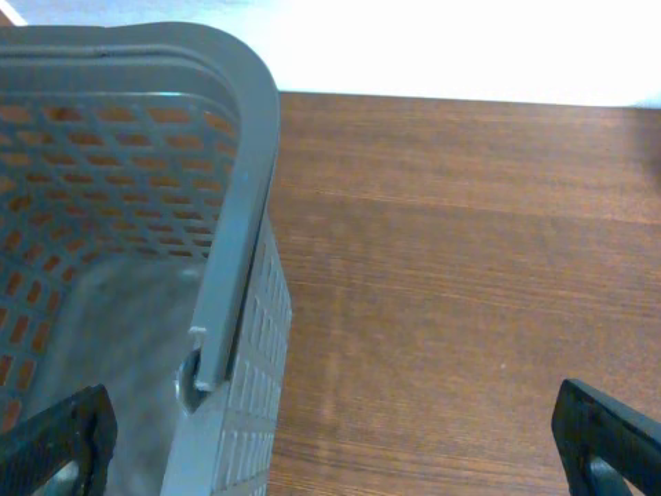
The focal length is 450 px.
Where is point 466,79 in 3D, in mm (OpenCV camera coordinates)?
(160, -198, 521)

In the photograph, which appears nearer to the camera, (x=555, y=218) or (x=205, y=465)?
(x=205, y=465)

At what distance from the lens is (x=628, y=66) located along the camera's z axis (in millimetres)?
465

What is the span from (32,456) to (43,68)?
0.274 m

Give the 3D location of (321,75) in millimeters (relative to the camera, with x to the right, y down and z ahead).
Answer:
(-11, -216, 559)

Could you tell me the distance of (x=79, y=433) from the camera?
85 millimetres

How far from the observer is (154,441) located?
0.430 m

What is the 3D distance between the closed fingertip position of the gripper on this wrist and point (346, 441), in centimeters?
34.0

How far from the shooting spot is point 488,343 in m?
0.422

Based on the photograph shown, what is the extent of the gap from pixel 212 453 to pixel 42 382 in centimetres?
38.9

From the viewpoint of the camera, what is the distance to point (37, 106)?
30.1cm

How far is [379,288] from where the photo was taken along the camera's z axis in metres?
0.460

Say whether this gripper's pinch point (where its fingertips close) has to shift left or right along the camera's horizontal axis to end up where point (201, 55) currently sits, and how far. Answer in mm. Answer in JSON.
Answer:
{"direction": "left", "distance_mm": 70}

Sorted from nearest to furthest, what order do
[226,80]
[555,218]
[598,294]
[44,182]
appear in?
[226,80]
[44,182]
[598,294]
[555,218]

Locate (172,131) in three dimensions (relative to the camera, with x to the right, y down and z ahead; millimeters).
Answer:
(-106, -79, 304)

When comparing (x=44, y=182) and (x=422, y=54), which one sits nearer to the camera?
(x=44, y=182)

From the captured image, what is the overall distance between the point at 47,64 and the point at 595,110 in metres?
0.540

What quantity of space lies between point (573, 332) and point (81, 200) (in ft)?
1.553

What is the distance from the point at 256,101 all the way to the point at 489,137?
1.221 ft

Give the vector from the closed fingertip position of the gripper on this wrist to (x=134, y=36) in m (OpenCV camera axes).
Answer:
(-0.112, -0.155, 0.160)

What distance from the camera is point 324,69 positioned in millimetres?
550

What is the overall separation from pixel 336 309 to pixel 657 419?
0.300 m

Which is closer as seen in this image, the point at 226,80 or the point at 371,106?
the point at 226,80

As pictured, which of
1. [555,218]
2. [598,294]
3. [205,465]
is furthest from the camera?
[555,218]

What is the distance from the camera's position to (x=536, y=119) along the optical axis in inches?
20.44

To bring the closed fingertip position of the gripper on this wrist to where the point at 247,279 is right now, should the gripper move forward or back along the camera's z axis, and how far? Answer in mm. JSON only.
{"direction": "forward", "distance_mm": 97}

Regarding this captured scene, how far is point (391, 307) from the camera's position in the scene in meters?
0.450
